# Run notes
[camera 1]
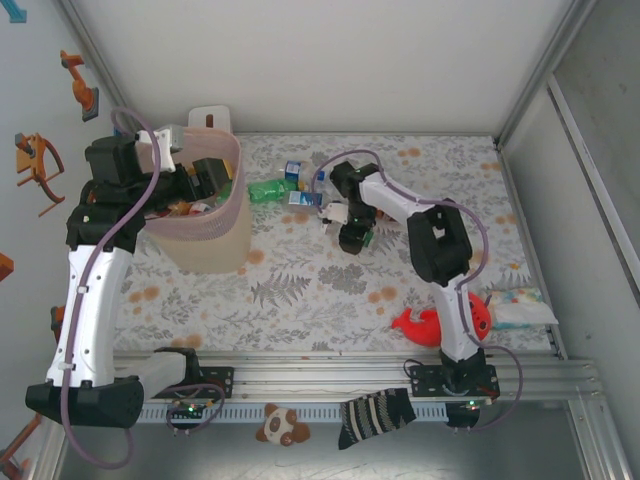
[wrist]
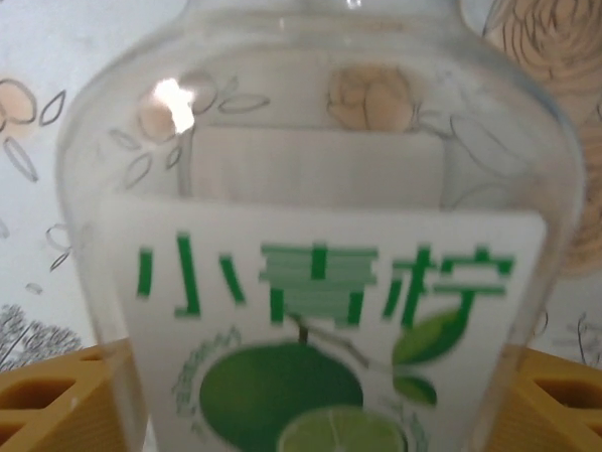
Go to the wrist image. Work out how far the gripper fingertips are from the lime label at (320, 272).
5.1 centimetres
